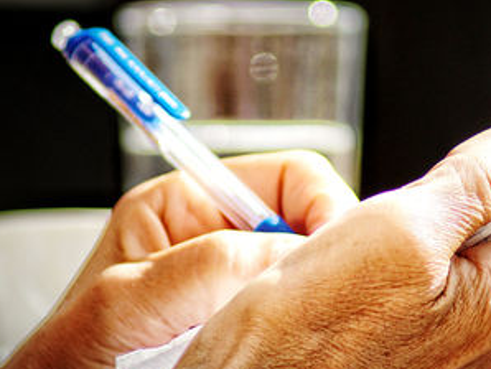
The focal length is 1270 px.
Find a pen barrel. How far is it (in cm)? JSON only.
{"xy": [213, 177], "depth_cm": 43.4}
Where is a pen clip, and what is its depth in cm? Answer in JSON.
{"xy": [121, 63], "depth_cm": 43.6}
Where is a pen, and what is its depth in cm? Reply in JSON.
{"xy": [160, 121], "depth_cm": 43.9}
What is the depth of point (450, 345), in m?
0.349
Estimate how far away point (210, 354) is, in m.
0.350
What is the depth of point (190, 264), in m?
0.384
